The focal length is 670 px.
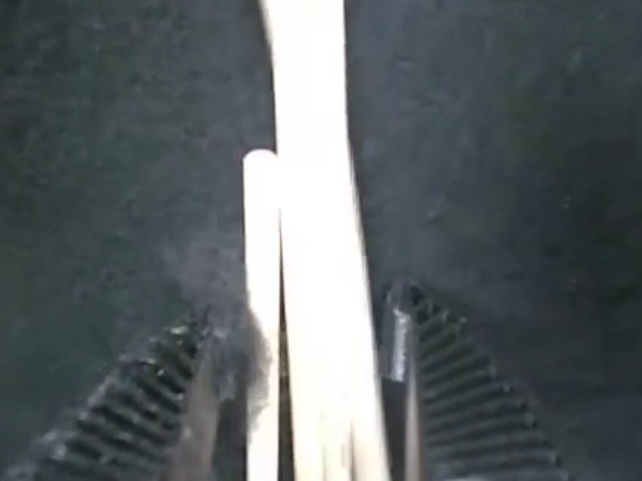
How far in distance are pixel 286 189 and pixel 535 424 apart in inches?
2.06

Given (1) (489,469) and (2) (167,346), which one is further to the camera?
(2) (167,346)

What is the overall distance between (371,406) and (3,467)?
0.230 feet

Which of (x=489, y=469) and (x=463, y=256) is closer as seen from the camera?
(x=489, y=469)

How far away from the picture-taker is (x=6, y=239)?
0.11 meters

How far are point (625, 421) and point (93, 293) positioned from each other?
0.341 ft

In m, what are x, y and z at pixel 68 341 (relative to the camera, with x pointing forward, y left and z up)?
(0.119, 0.045, -0.018)

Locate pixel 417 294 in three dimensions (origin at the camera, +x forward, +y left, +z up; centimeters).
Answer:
(11.9, -1.7, -1.0)

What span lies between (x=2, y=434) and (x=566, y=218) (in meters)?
0.11

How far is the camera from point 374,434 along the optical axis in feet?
0.40

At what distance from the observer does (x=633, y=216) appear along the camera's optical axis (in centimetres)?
12.1

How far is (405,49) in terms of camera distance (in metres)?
0.11

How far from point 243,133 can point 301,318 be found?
0.109 feet

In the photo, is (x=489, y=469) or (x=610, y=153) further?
(x=610, y=153)

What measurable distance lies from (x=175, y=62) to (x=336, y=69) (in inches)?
1.02

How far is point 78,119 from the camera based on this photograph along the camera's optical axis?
0.351 feet

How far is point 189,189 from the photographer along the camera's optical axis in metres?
0.11

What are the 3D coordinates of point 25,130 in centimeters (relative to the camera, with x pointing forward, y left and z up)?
(10.7, 4.8, 1.8)

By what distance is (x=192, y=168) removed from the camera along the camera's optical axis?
0.365ft

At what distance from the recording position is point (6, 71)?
0.341 feet

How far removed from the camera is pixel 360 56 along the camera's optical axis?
4.26 inches
